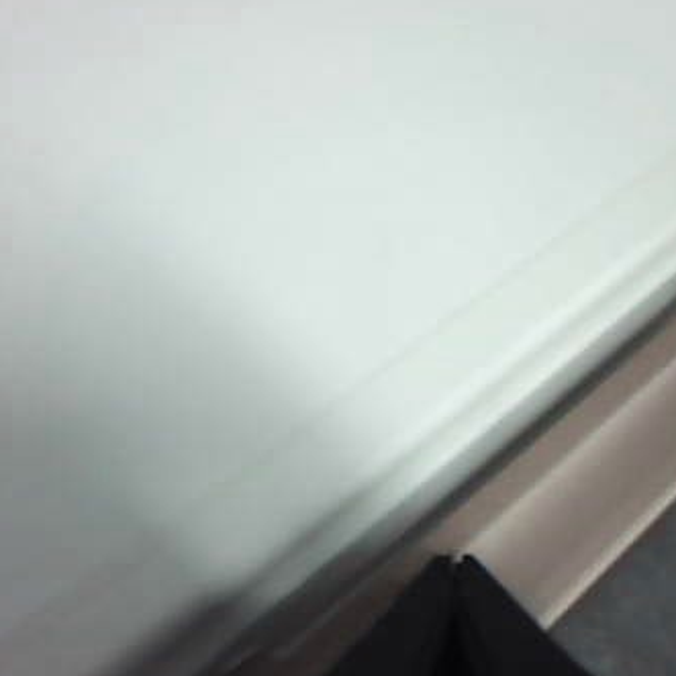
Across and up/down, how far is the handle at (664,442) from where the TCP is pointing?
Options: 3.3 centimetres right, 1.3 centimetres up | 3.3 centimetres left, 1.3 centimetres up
3.3 centimetres right, 1.3 centimetres up

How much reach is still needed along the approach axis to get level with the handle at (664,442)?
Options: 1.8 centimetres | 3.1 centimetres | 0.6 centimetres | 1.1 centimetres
3.1 centimetres

